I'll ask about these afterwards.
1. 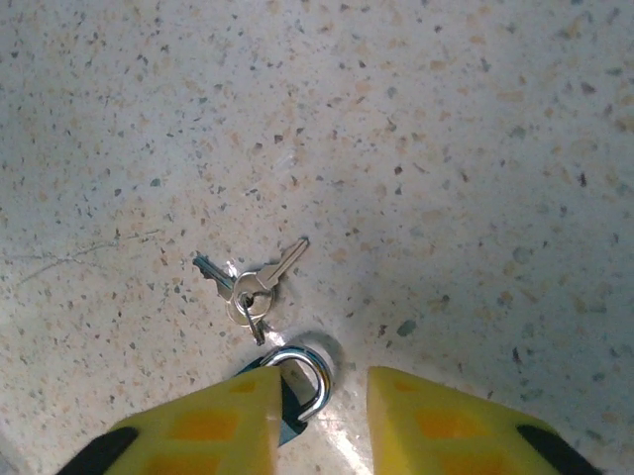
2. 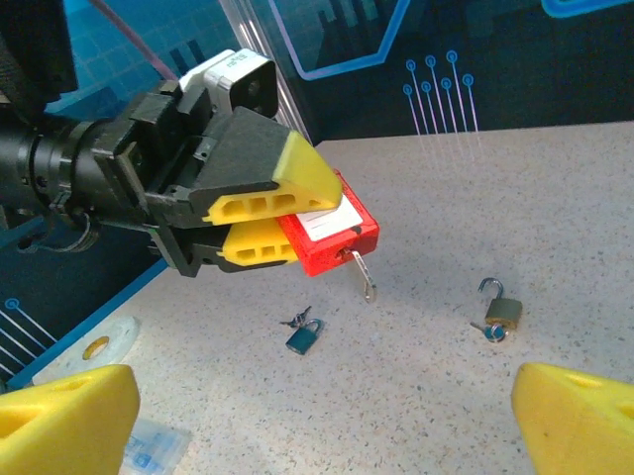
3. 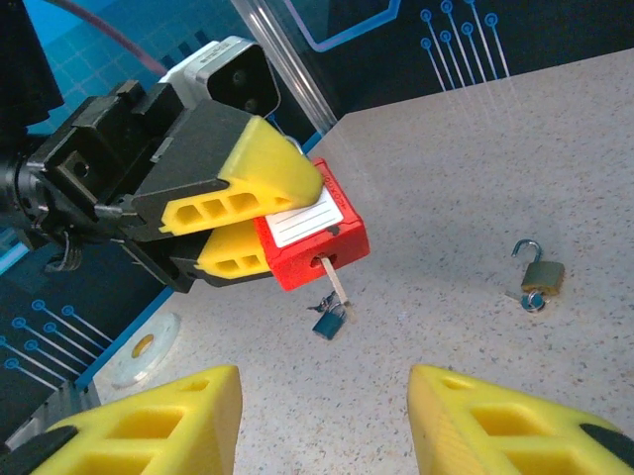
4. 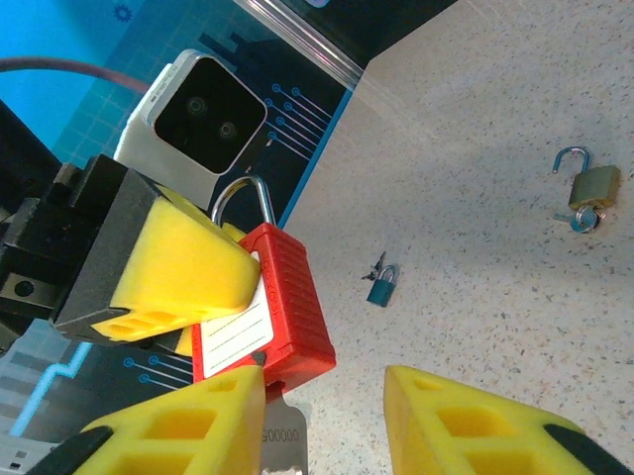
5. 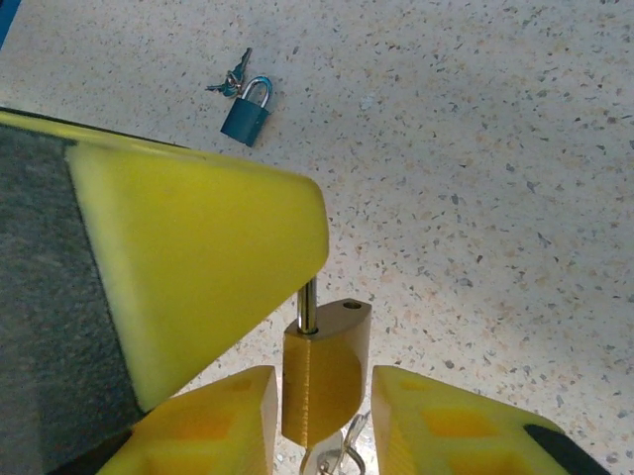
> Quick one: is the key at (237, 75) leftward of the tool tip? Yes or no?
yes
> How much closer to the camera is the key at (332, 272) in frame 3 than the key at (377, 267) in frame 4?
10.5in
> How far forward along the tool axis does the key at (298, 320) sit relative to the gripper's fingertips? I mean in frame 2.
about 11.2in
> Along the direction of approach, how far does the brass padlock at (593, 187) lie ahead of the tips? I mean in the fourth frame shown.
about 6.4in
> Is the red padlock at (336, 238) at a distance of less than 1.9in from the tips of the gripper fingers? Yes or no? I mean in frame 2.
no
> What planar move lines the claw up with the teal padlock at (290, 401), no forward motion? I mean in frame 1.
left 0.4in, then down 0.8in
